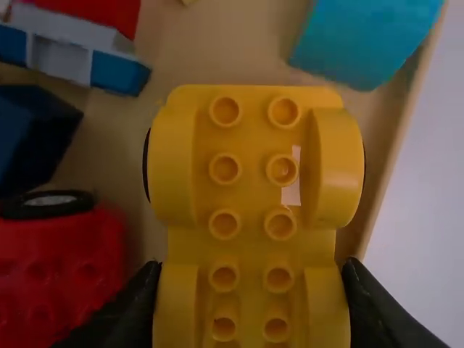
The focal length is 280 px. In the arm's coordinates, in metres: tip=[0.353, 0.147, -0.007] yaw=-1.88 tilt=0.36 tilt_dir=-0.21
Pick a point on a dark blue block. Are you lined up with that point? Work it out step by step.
Dark blue block: pixel (39, 123)
Spot straight below the gripper: (239, 279)
Error right in the image ~ -0.056 m
Error up in the image ~ 0.051 m
Image right, in the arm's axes = (cos(yaw), sin(yaw)) = (cos(-1.88), sin(-1.88)) = (-0.304, -0.953)
Image up, in the arm's axes = (-sin(yaw), cos(yaw)) = (0.953, -0.304)
Move = error right * image right + error up * image up = -0.056 * (-0.304, -0.953) + 0.051 * (0.953, -0.304) = (0.066, 0.038) m
Target = tip + move = (0.353, 0.147) + (0.066, 0.038) = (0.419, 0.185) m
Length of the move = sqrt(0.066**2 + 0.038**2) = 0.076 m
Lined up (within 0.02 m)? 0.076 >= 0.02, so no
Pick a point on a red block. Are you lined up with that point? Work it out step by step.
Red block: pixel (61, 264)
Spot straight below the gripper: (239, 279)
Error right in the image ~ -0.057 m
Error up in the image ~ 0.007 m
Image right, in the arm's axes = (cos(yaw), sin(yaw)) = (cos(-1.88), sin(-1.88)) = (-0.304, -0.953)
Image up, in the arm's axes = (-sin(yaw), cos(yaw)) = (0.953, -0.304)
Move = error right * image right + error up * image up = -0.057 * (-0.304, -0.953) + 0.007 * (0.953, -0.304) = (0.024, 0.052) m
Target = tip + move = (0.353, 0.147) + (0.024, 0.052) = (0.377, 0.199) m
Length of the move = sqrt(0.024**2 + 0.052**2) = 0.057 m
Lined up (within 0.02 m)? 0.057 >= 0.02, so no
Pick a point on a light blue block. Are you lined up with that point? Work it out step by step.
Light blue block: pixel (355, 43)
Spot straight below the gripper: (239, 279)
Error right in the image ~ 0.035 m
Error up in the image ~ 0.075 m
Image right, in the arm's axes = (cos(yaw), sin(yaw)) = (cos(-1.88), sin(-1.88)) = (-0.304, -0.953)
Image up, in the arm's axes = (-sin(yaw), cos(yaw)) = (0.953, -0.304)
Move = error right * image right + error up * image up = 0.035 * (-0.304, -0.953) + 0.075 * (0.953, -0.304) = (0.061, -0.056) m
Target = tip + move = (0.353, 0.147) + (0.061, -0.056) = (0.414, 0.091) m
Length of the move = sqrt(0.061**2 + (-0.056)**2) = 0.083 m
Lined up (within 0.02 m)? 0.083 >= 0.02, so no
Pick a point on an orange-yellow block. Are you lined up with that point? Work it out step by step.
Orange-yellow block: pixel (257, 166)
Spot straight below the gripper: (239, 279)
Error right in the image ~ 0.005 m
Error up in the image ~ 0.039 m
Image right, in the arm's axes = (cos(yaw), sin(yaw)) = (cos(-1.88), sin(-1.88)) = (-0.304, -0.953)
Image up, in the arm's axes = (-sin(yaw), cos(yaw)) = (0.953, -0.304)
Move = error right * image right + error up * image up = 0.005 * (-0.304, -0.953) + 0.039 * (0.953, -0.304) = (0.036, -0.017) m
Target = tip + move = (0.353, 0.147) + (0.036, -0.017) = (0.389, 0.130) m
Length of the move = sqrt(0.036**2 + (-0.017)**2) = 0.040 m
Lined up (within 0.02 m)? 0.040 >= 0.02, so no
